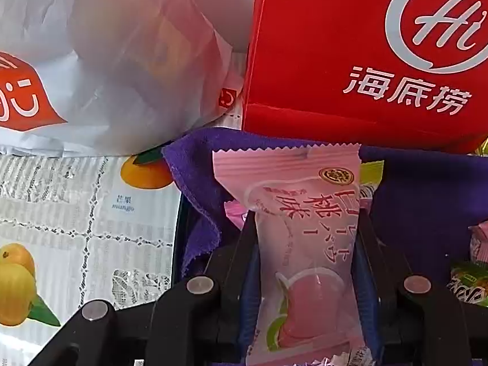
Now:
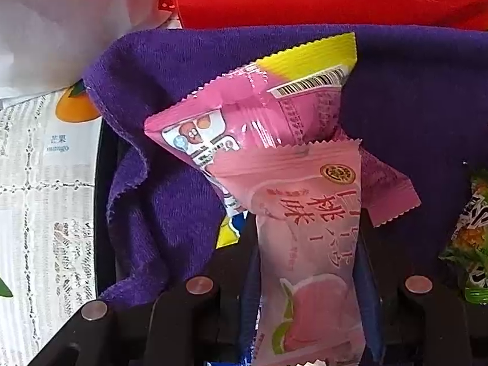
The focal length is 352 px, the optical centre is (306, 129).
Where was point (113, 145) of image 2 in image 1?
[190, 217]
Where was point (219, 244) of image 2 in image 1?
hidden
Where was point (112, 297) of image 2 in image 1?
hidden
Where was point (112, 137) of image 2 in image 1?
[190, 209]
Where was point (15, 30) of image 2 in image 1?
[119, 106]
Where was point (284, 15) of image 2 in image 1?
[326, 133]
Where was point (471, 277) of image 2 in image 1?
hidden
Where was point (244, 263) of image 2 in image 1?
on the gripper
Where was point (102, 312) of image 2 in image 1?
on the gripper
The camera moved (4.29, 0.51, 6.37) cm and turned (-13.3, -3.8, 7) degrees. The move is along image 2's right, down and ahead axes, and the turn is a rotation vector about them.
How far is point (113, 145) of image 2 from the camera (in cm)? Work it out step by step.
Same point in image 1: (190, 217)
Lens distortion: too large to triangulate
Depth by eye ≈ 15.8 cm
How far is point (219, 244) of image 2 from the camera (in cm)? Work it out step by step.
Same point in image 1: hidden, so can't triangulate
Depth by eye ≈ 16.0 cm
